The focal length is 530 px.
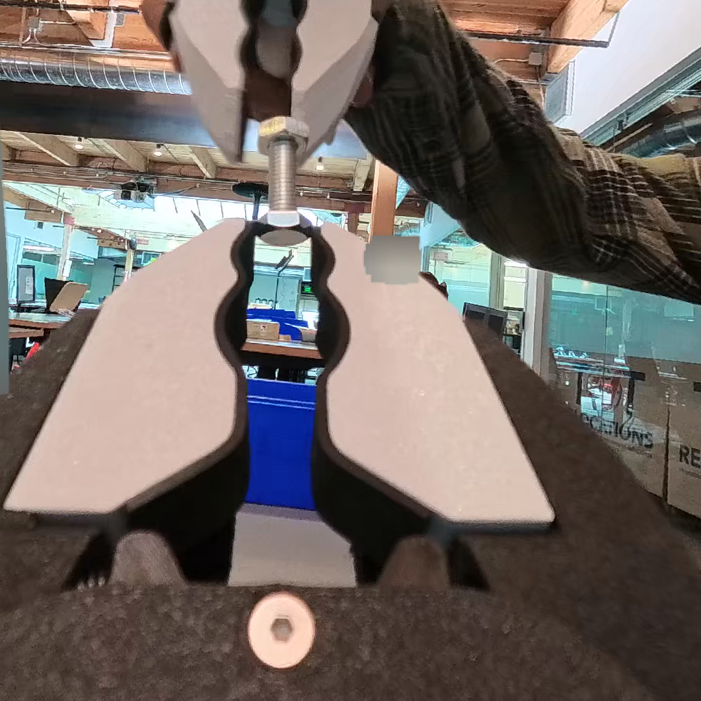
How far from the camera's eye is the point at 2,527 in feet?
0.199

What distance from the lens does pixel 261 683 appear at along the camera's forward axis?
0.051 meters

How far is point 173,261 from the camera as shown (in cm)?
10.2

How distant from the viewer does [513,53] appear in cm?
393.9

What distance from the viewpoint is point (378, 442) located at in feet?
0.249

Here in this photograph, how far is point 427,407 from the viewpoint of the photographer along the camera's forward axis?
0.081 metres

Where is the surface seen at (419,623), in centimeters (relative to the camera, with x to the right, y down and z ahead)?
(0.6, 2.5, 5.6)

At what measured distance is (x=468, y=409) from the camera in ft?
0.270

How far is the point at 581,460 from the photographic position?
7.8cm

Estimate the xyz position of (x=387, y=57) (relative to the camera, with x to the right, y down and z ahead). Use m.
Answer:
(0.019, -0.158, 0.268)

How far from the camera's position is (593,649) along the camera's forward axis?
0.058 m

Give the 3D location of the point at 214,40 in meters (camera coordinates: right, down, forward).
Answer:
(-0.043, -0.097, 0.149)
